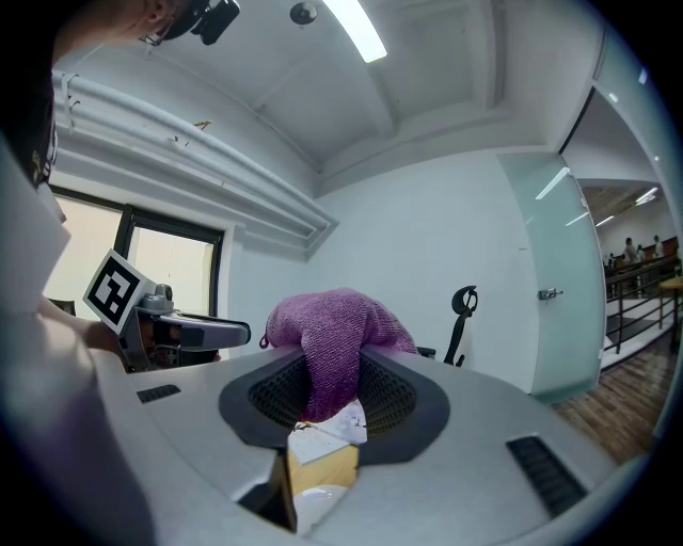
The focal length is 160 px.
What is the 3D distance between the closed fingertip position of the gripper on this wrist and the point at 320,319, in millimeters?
23

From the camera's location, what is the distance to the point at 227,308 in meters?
1.20

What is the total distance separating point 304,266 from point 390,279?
1.13 meters

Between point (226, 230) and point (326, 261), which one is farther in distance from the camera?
point (326, 261)

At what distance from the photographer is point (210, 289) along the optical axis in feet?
4.30

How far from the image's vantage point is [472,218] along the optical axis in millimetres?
1162

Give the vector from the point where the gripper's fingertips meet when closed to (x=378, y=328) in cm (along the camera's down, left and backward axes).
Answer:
(-1.1, -3.5, -0.1)

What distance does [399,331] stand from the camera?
4.41 inches

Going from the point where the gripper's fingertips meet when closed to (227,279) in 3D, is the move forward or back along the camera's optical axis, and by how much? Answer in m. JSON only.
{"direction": "forward", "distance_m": 1.125}

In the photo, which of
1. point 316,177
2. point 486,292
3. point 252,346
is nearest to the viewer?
point 486,292

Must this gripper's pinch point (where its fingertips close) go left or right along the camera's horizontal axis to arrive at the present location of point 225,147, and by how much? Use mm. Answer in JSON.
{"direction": "left", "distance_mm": 719}

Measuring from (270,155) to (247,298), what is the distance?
168.3cm

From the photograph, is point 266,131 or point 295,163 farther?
point 295,163

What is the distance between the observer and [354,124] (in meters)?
1.80

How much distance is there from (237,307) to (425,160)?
7.882 ft

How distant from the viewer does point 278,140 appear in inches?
68.66

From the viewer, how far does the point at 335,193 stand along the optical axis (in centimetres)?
204.6

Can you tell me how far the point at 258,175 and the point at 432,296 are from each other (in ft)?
5.68

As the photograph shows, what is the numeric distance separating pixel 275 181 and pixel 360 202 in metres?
1.02

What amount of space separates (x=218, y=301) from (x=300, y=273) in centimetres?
100.4

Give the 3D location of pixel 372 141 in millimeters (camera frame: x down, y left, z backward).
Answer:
(-1865, -510, -1967)

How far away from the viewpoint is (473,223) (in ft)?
3.79

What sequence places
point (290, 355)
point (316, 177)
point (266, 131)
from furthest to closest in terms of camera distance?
point (316, 177) > point (266, 131) > point (290, 355)

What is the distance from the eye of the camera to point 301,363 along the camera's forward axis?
3.31 inches

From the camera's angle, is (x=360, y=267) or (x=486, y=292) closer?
(x=486, y=292)

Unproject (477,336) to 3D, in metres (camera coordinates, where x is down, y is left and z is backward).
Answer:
(0.558, -1.152, -1.029)

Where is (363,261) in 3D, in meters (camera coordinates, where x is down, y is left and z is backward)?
(-0.076, -0.269, -1.697)
